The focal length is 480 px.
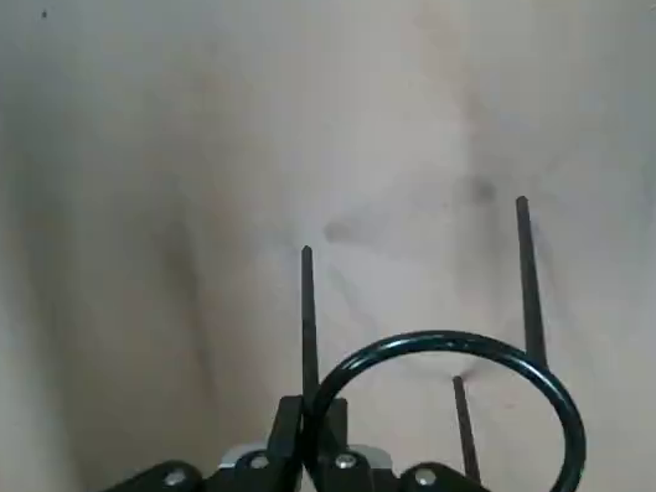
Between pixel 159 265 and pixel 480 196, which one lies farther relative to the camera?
pixel 159 265

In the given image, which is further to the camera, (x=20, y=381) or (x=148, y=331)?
(x=20, y=381)

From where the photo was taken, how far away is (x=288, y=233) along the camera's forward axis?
0.907ft

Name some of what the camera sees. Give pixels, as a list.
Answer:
- black wire tripod [466, 430]

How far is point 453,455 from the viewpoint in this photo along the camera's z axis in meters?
0.280

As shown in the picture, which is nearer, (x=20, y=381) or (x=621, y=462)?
(x=621, y=462)

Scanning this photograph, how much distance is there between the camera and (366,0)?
24.4 cm

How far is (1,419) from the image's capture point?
350mm

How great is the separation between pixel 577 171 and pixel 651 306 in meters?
0.081

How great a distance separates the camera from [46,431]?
1.125 ft

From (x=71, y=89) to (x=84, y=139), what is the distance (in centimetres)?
2.9

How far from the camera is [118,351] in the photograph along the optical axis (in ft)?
1.039

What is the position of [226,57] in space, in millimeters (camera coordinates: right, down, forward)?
(-56, -103, 266)

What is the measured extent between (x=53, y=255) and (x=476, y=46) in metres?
0.283

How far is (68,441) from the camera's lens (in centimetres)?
34.0

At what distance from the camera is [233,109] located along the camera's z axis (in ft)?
0.886

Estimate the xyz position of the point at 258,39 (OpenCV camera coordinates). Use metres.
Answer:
(-0.037, -0.111, 0.260)
